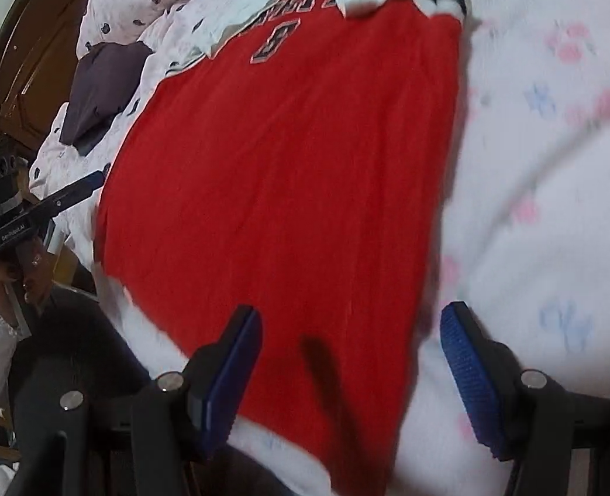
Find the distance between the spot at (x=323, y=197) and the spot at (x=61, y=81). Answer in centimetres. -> Straight-line distance, the spot at (x=323, y=197) to the spot at (x=61, y=81): 158.4 centimetres.
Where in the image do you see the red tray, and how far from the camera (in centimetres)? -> This image doesn't seem to have a red tray in it.
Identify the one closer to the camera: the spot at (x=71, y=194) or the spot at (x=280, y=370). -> Between the spot at (x=71, y=194) and the spot at (x=280, y=370), the one that comes first in depth is the spot at (x=280, y=370).
